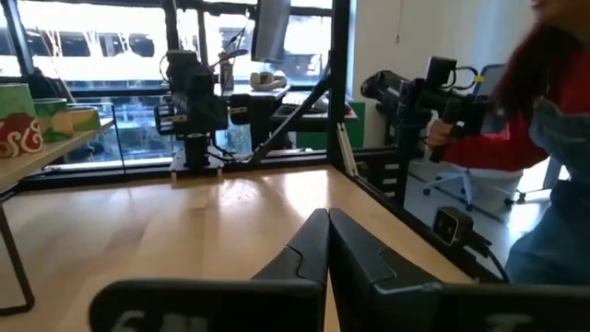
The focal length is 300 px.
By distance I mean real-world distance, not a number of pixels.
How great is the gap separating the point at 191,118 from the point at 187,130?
0.94 inches

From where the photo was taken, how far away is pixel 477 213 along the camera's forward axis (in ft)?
7.024

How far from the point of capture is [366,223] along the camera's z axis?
0.512 m

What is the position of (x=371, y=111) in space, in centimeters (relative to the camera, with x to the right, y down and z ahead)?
(73.7, -57.7, 296.2)

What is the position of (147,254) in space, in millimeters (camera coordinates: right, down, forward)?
(-216, 121, 424)

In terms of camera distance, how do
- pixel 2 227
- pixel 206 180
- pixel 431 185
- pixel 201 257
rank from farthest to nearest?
1. pixel 431 185
2. pixel 206 180
3. pixel 201 257
4. pixel 2 227

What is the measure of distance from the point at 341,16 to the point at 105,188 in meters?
0.677

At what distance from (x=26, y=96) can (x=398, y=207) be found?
58.5cm

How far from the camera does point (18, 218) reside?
52.1 centimetres

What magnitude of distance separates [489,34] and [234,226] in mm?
3343

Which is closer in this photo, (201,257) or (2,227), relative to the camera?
(2,227)

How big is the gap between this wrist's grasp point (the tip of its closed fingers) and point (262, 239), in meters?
0.369

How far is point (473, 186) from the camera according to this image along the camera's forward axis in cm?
257.5

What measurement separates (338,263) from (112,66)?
128.26 inches

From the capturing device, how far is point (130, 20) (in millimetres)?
2653

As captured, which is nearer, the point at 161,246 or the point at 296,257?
the point at 296,257

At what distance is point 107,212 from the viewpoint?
1.795 ft

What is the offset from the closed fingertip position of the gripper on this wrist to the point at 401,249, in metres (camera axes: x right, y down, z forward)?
(0.142, 0.099, 0.327)

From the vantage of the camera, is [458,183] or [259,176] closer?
[259,176]

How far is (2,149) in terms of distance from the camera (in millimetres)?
359

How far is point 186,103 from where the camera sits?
0.554 meters

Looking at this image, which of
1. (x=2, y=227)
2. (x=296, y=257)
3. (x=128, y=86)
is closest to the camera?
(x=296, y=257)

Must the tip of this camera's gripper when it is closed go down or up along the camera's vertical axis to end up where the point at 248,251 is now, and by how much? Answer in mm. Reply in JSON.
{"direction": "down", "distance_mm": 100}

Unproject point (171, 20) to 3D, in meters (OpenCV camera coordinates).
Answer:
(-0.438, -0.513, 1.023)

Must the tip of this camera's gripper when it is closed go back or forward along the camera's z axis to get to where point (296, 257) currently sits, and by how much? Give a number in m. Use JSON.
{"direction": "back", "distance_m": 0.042}

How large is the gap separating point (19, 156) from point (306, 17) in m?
3.009

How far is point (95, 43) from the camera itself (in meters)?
2.626
